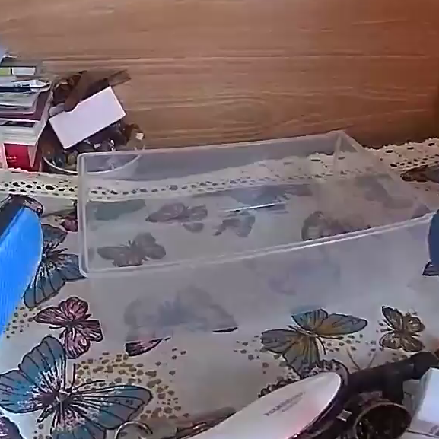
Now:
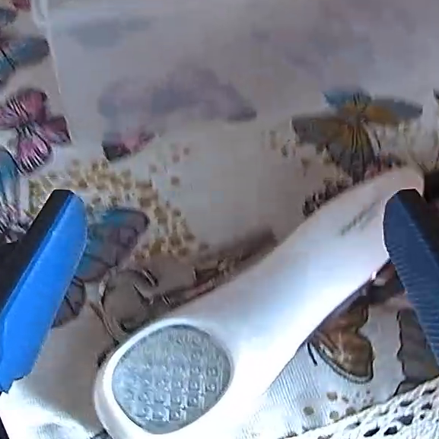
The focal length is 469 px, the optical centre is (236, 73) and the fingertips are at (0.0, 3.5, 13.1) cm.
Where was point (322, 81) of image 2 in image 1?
[292, 301]
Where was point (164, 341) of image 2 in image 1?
out of view
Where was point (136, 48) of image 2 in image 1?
[154, 274]
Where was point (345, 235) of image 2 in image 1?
[269, 414]
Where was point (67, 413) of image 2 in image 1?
out of view
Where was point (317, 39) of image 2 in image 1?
[294, 267]
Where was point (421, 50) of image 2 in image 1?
[383, 269]
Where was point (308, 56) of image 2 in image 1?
[285, 281]
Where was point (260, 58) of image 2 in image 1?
[247, 284]
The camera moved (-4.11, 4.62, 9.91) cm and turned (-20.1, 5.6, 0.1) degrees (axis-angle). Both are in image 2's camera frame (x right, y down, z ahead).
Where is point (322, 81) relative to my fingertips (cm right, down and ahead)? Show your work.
In image 1: (292, 301)
Lens distortion: large, but it has little effect on this depth
With the camera's turn undone = (292, 301) rotated by (20.1, -5.6, -0.1) degrees = (243, 120)
Shift in x = 243 - 322 = -79 px
Pixels from centre = 243 - 236 = 7 px
Depth = (focal length * move right - pixels from centre * move ahead) / shift = (469 * (-4.11) - 7 * 9.91) / (-79) = (-1927.59 - 69.37) / (-79) = -1996.96 / (-79) = 25.3 cm
Right of the camera = (x - centre x) * depth / focal length = (322 - 236) * 25.3 / 469 = 4.6 cm
Down from the camera = (y - centre y) * depth / focal length = (81 - 73) * 25.3 / 469 = 0.4 cm
Offset = (right, down, depth) - fingertips = (4.6, 0.4, 25.3) - (0.0, 3.5, 13.1) = (4.6, -3.1, 12.2) cm
Between the fingers? no
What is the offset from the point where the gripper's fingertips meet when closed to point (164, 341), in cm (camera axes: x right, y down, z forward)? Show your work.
In image 1: out of view, so can't triangulate
Depth ~ 11.5 cm
Right of the camera ~ -2.0 cm
Down from the camera ~ 7.5 cm
Offset = (right, down, depth) - fingertips = (-2.0, 7.5, 11.5) - (0.0, 3.5, 13.1) = (-2.0, 4.0, -1.6) cm
Between the fingers? no
